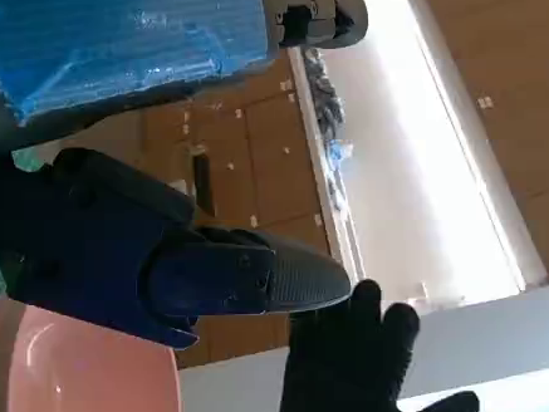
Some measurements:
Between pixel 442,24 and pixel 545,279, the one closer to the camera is pixel 545,279.
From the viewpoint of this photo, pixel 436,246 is 2.0 meters away.
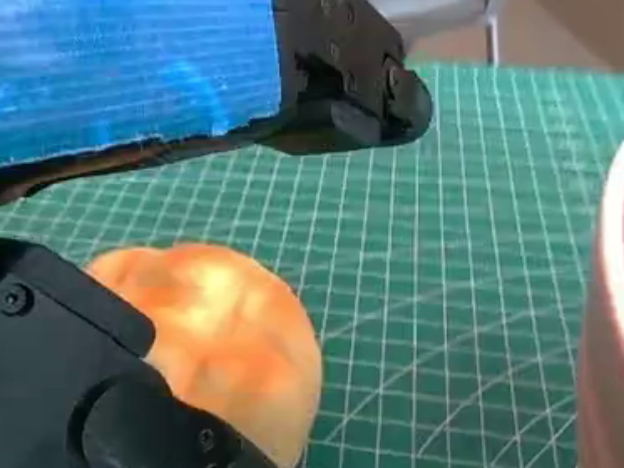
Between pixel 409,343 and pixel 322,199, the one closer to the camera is pixel 409,343.
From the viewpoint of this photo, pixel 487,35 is 1.1 meters away.
